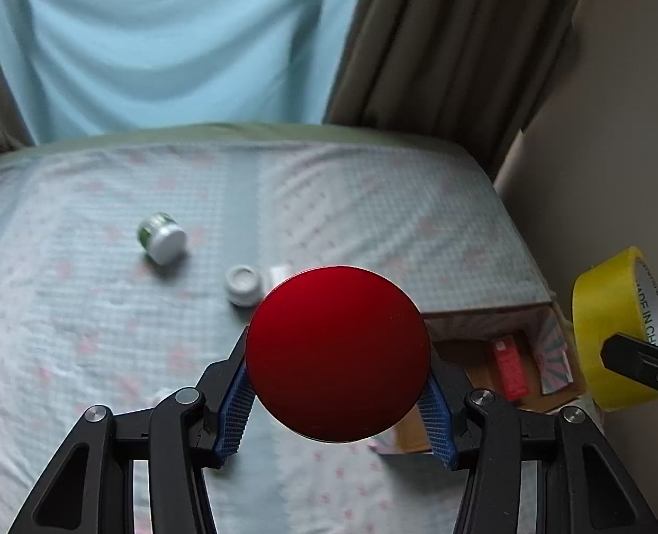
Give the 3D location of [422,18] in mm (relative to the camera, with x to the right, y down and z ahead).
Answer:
(213, -571, 566)

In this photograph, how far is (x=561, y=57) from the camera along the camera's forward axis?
0.560 m

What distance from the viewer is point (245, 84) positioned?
2.811 feet

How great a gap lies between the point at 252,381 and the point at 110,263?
0.527 m

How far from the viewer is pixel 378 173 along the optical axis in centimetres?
69.4

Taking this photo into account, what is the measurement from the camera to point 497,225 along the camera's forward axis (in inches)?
26.13

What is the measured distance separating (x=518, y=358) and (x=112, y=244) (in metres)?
0.713

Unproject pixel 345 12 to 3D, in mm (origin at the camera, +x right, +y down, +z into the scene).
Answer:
(44, -713, 711)

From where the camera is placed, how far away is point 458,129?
0.884m

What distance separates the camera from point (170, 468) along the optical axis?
0.171ft

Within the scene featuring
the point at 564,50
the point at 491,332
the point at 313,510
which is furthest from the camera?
the point at 564,50

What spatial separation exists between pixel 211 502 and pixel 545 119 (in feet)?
3.631

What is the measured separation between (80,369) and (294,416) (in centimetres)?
47.6

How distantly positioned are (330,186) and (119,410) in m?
0.553

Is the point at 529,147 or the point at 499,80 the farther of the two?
the point at 529,147

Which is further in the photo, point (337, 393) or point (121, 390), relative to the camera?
point (121, 390)

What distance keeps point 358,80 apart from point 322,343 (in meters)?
0.806

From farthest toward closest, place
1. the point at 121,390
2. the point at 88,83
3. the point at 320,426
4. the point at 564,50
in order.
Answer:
the point at 88,83 → the point at 564,50 → the point at 121,390 → the point at 320,426

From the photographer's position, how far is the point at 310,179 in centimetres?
65.1

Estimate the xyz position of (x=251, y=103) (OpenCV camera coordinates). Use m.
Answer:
(-0.249, -0.513, 0.918)

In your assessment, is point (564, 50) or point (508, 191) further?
point (508, 191)

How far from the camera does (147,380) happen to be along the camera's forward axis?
387 mm

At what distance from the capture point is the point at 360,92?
29.91 inches
